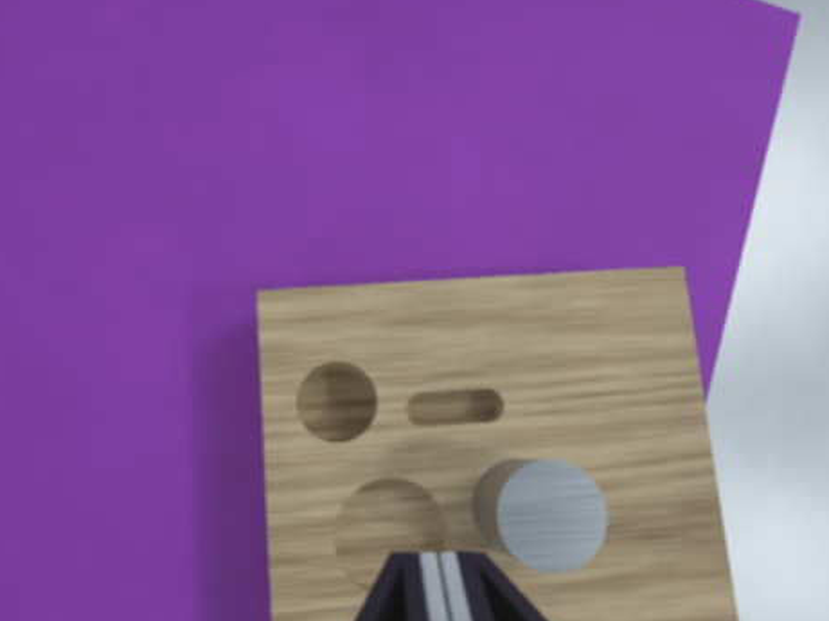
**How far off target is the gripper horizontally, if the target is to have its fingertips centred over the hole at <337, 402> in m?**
0.043

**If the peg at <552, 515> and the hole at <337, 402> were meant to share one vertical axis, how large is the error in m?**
0.072

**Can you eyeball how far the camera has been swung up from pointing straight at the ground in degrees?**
14

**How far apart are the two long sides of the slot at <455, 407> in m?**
0.012

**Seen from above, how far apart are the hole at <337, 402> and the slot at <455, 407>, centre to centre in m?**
0.041

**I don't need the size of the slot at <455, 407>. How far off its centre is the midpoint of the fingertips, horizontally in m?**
0.047

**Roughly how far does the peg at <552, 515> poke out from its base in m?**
0.036

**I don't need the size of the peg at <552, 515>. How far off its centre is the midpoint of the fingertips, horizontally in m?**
0.048

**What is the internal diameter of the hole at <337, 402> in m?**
0.028

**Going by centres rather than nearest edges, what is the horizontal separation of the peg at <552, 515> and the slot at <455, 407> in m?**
0.040

